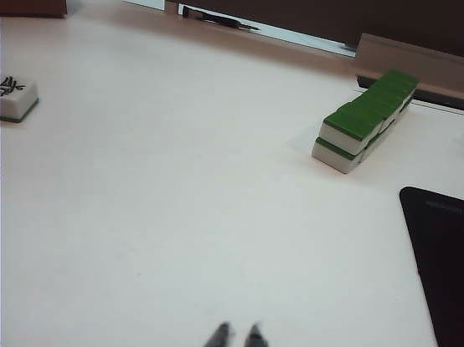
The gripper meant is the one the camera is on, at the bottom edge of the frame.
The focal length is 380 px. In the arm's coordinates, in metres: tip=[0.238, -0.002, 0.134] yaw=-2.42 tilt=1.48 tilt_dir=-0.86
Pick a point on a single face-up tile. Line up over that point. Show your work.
Single face-up tile: at (17, 97)
Spot straight below the gripper: below the image
Offset right in the image ≈ -0.201 m
Offset up in the image ≈ 0.247 m
Image right, in the arm's axes = (cos(yaw), sin(yaw)) = (cos(-2.42), sin(-2.42)) = (-0.751, -0.661)
Image up, in the arm's axes = (-sin(yaw), cos(yaw)) = (0.661, -0.751)
Move = offset right · image right + offset up · image up = -0.201 · (-0.751, -0.661) + 0.247 · (0.661, -0.751) = (0.314, -0.053) m
New position = tip + move = (0.238, -0.002) + (0.314, -0.053) = (0.552, -0.055) m
Length of the move = √(0.314² + (-0.053)²) = 0.318 m
Already lined up (within 0.02 m)? 0.318 ≥ 0.02, so no
